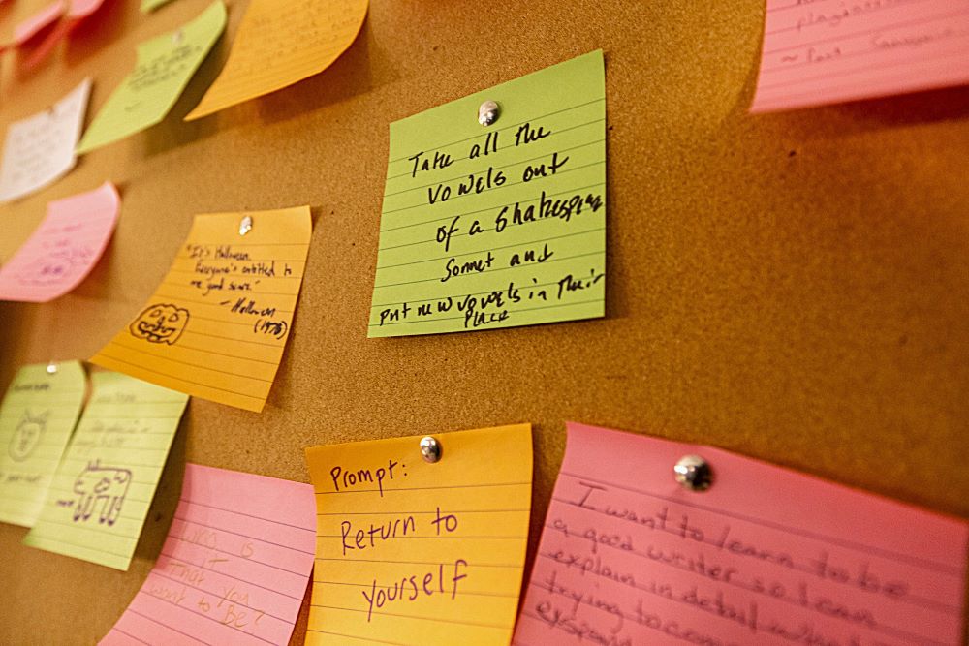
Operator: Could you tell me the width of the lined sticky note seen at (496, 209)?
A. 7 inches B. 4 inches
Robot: B
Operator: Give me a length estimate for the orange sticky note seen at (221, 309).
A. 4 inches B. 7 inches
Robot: A
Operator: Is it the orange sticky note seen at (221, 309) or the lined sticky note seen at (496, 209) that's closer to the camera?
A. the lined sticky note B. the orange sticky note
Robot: A
